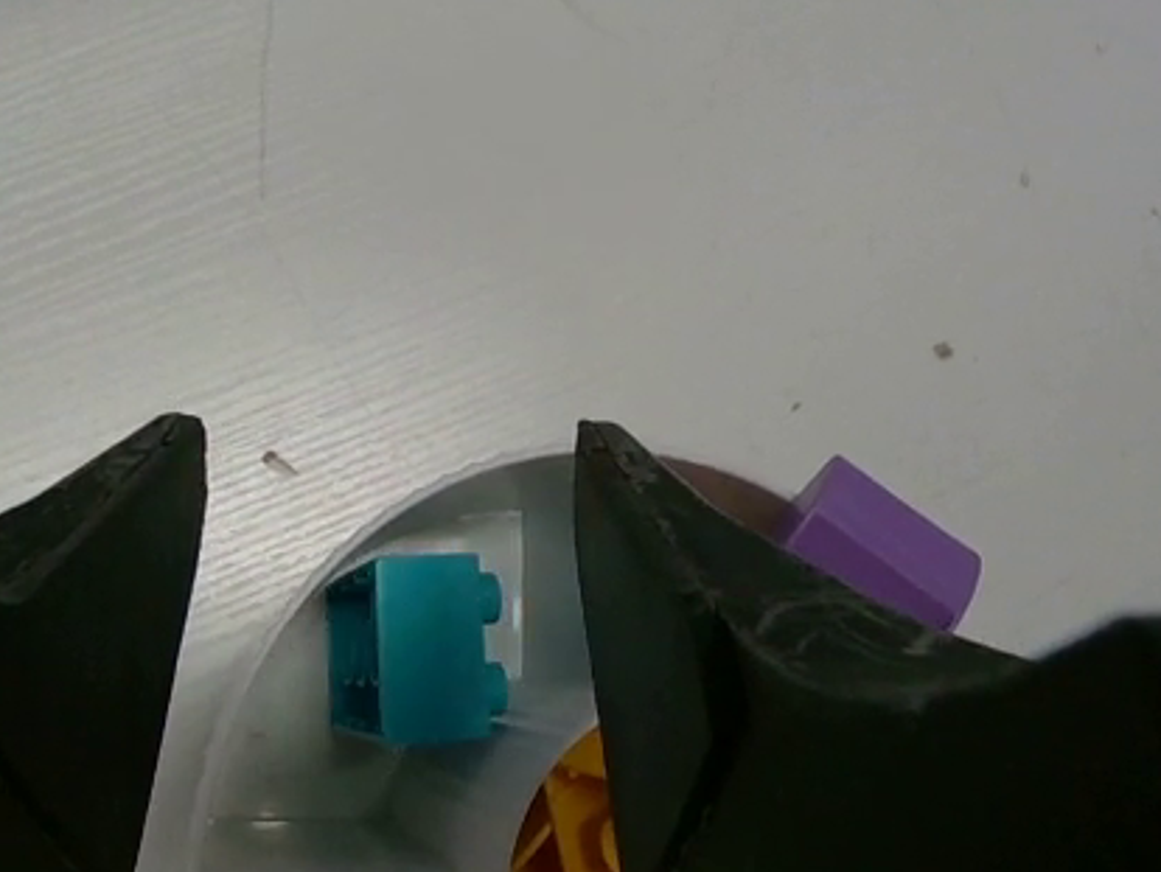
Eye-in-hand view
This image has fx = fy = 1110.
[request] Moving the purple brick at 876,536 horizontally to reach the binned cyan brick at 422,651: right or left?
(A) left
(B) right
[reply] (A)
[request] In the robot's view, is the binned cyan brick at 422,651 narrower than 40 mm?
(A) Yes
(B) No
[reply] (A)
